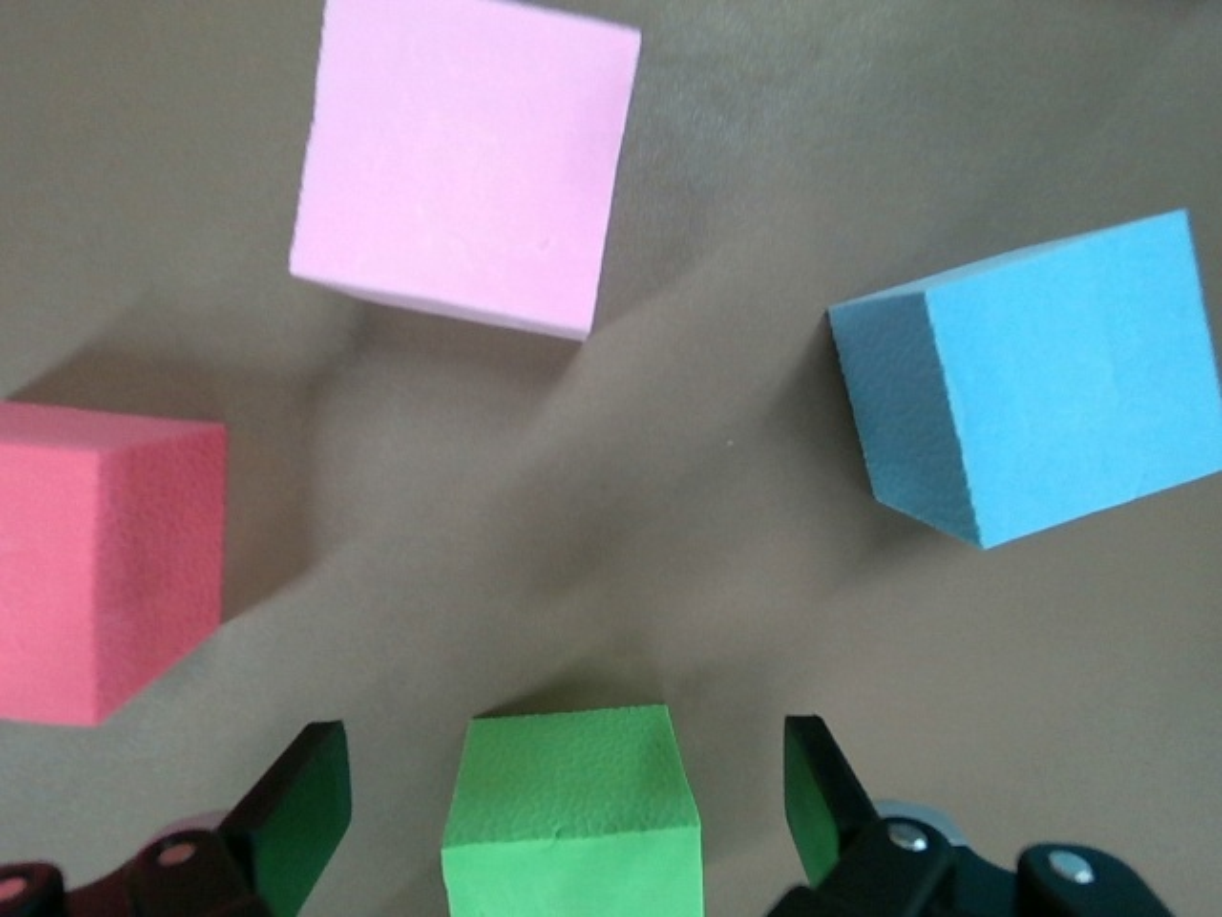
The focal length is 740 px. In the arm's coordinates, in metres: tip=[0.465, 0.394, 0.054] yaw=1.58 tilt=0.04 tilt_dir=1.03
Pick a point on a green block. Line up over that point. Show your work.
Green block: pixel (569, 812)
Spot straight below the gripper: (571, 635)
Gap right in the picture: about 0.000 m
Gap up in the picture: about -0.025 m
Picture right, in the arm's axes = (cos(yaw), sin(yaw)) = (cos(1.58), sin(1.58)) = (-0.009, 1.000)
Picture up, in the arm's axes = (-sin(yaw), cos(yaw)) = (-1.000, -0.009)
Move = gap right * picture right + gap up * picture up = 0.000 * (-0.009, 1.000) + (-0.025) * (-1.000, -0.009) = (0.025, 0.000) m
Goal = tip + move = (0.465, 0.394) + (0.025, 0.000) = (0.490, 0.394) m
Length of the move = sqrt(0.025^2 + 0.000^2) = 0.025 m
Lined up to begin with (within 0.02 m)? 0.025 >= 0.02, so no
